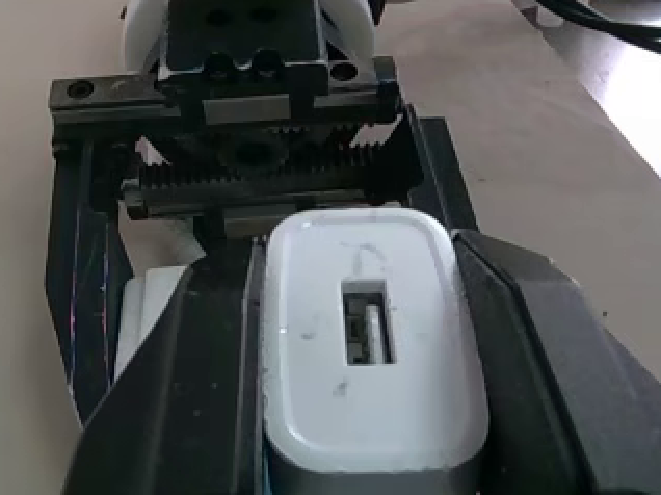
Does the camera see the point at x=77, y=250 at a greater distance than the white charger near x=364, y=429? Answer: yes
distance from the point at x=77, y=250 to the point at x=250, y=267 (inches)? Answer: About 3 inches.
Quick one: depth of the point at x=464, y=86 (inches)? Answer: It's about 11 inches away.
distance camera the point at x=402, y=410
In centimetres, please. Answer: About 8 centimetres.
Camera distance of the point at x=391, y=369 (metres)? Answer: Depth: 0.08 metres.
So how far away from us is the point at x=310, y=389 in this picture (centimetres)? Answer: Roughly 8 centimetres.
